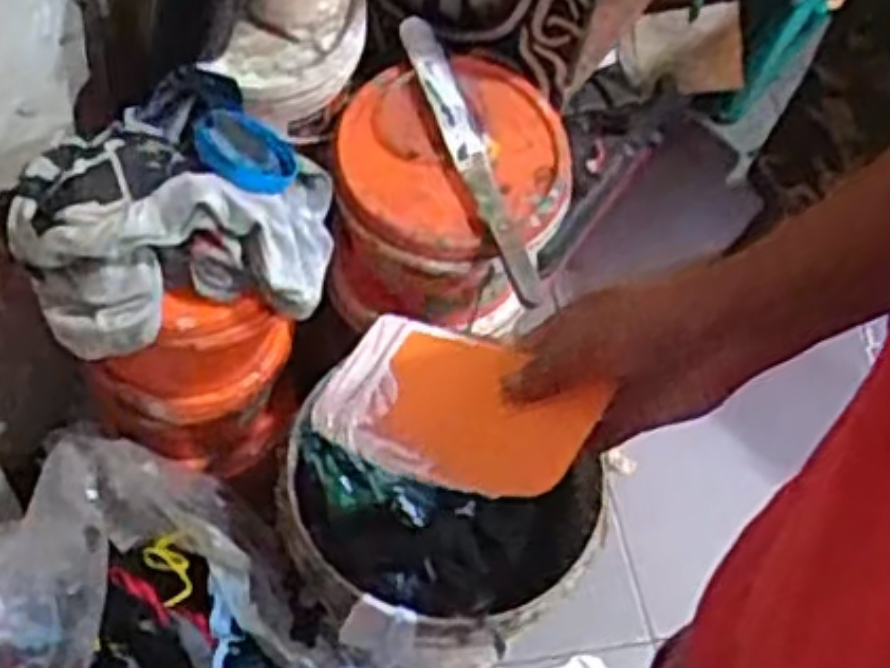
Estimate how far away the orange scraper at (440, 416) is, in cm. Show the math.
Endpoints: (323, 377), (582, 449)
Physical size ≈ 14.1 cm
Size in pixels = √((582 − 323)² + (449 − 377)²) = 269 px
Focal length ≈ 1230 px
Distance from the camera = focal length × physical size / size in pixels = 1230 × 14.1 / 269 = 64.5 cm
